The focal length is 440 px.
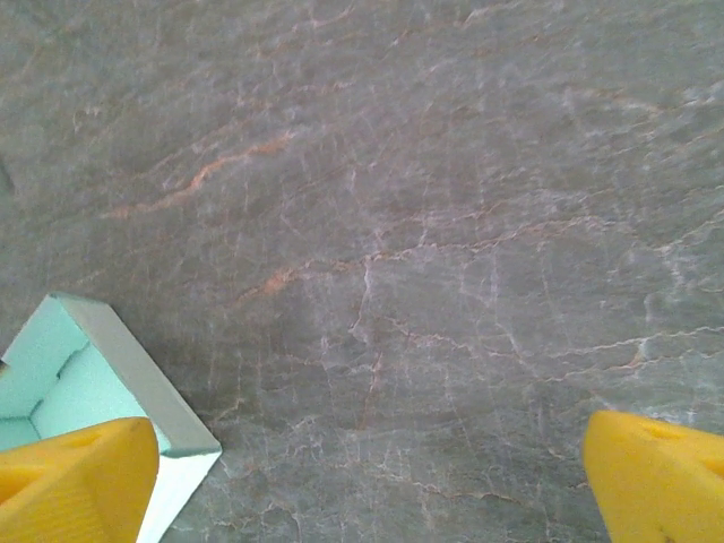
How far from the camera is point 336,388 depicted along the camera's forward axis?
23.9 cm

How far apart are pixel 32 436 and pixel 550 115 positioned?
15.59 inches

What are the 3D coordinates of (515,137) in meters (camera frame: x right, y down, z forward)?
(0.082, -0.072, 0.242)

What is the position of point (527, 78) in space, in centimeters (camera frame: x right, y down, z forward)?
(9.1, -10.7, 24.9)

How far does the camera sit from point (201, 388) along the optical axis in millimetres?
272

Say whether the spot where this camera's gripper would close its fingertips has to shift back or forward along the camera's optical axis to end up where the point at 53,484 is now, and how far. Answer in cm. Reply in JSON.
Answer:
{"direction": "back", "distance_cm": 2.8}

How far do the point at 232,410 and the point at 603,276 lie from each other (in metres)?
0.21

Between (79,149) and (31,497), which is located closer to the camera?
(31,497)

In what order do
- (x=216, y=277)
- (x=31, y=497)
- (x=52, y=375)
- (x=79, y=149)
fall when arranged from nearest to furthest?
(x=31, y=497)
(x=216, y=277)
(x=52, y=375)
(x=79, y=149)

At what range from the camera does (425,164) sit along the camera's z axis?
25.8cm

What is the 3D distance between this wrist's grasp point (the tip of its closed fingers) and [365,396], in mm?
142

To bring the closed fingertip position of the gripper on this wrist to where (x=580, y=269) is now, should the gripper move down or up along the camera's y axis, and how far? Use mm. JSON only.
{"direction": "up", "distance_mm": 34}

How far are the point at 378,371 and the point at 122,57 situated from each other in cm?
38.8

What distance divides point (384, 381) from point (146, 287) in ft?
0.63

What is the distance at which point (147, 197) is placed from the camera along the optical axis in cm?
34.0

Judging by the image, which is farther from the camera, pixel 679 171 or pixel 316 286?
pixel 316 286

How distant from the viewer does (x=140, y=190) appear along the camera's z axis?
1.135 feet

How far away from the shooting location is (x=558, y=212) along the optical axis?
222mm

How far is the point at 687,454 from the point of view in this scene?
0.07 metres

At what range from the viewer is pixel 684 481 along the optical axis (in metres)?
0.07

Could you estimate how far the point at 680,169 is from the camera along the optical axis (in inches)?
8.12

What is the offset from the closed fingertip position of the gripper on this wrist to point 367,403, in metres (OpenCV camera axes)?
(0.000, 0.035, 0.137)

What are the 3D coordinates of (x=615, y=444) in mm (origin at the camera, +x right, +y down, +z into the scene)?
(47, 33, 83)

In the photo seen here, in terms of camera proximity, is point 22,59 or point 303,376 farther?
point 22,59

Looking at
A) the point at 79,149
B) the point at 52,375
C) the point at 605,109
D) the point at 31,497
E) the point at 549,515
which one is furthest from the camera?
the point at 79,149

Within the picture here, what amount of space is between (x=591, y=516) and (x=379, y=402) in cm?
10.4

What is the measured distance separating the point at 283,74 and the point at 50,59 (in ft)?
1.03
